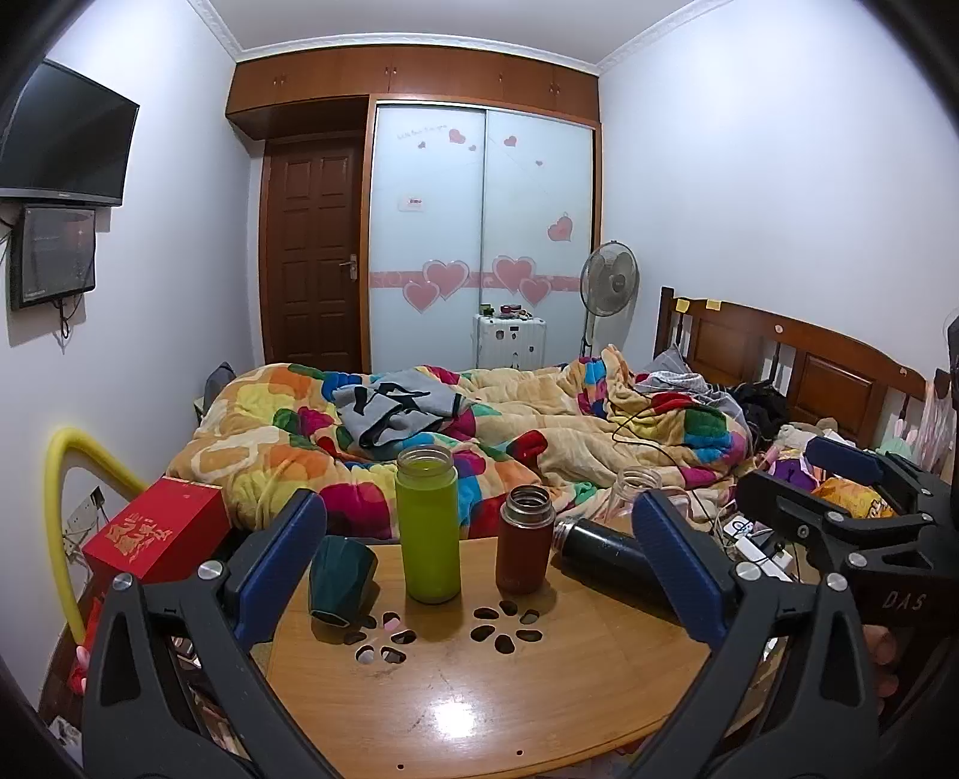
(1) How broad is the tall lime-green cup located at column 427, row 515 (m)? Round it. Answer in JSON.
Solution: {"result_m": 0.06}
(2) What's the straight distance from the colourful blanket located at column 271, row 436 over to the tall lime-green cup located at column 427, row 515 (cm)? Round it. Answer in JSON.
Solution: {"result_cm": 57}
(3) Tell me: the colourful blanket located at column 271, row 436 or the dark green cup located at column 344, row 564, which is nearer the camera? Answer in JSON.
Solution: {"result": "dark green cup"}
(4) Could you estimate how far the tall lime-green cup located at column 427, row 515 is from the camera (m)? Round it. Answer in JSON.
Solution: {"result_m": 0.34}
